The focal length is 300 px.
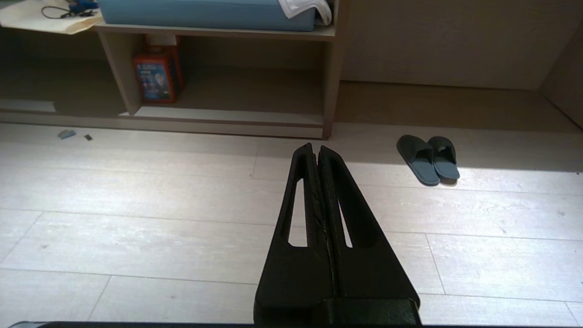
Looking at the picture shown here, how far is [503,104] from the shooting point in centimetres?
148.7

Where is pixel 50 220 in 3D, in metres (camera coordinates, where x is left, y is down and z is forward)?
(0.748, 0.175, 0.926)

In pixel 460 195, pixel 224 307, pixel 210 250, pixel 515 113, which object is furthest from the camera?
pixel 515 113

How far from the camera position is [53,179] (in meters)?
1.05

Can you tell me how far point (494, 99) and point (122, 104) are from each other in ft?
5.84

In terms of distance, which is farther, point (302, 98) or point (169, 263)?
point (302, 98)

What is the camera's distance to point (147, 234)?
2.936ft

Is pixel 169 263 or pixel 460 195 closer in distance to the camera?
pixel 169 263

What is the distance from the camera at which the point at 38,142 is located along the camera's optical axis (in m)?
1.20

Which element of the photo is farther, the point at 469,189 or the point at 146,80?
the point at 146,80

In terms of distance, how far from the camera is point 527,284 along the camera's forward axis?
2.627 ft

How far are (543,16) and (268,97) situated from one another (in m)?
1.32

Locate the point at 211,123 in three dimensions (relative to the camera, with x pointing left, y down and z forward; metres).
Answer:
(0.325, -0.163, 1.225)

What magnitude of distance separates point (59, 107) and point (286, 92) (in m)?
0.96

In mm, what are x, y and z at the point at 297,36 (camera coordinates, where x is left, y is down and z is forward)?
(-19, -417, 984)

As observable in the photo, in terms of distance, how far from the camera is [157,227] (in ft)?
3.00

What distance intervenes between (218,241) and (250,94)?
0.72 meters

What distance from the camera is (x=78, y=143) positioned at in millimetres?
1193

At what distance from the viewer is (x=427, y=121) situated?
1367 millimetres

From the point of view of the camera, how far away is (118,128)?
1.26 meters

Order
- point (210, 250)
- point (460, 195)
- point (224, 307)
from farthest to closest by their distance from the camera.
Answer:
point (460, 195) > point (210, 250) > point (224, 307)

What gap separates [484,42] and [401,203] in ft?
3.35

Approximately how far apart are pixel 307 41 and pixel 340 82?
286 millimetres
